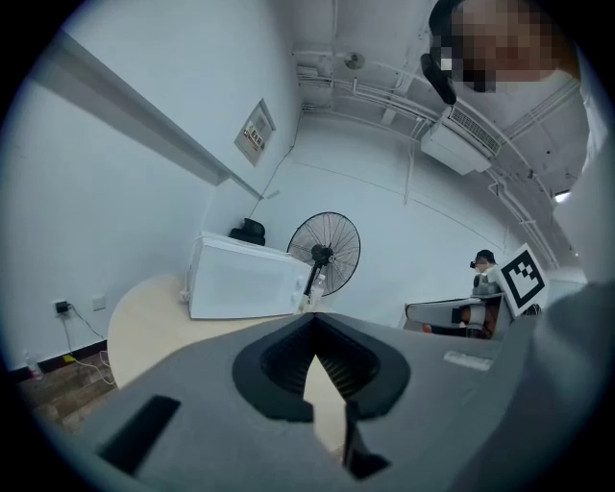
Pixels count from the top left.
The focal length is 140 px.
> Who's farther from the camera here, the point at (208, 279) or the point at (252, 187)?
point at (252, 187)
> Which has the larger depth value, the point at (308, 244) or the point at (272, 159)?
point at (272, 159)
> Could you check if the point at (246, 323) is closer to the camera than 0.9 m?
yes
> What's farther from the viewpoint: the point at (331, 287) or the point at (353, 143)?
point at (353, 143)
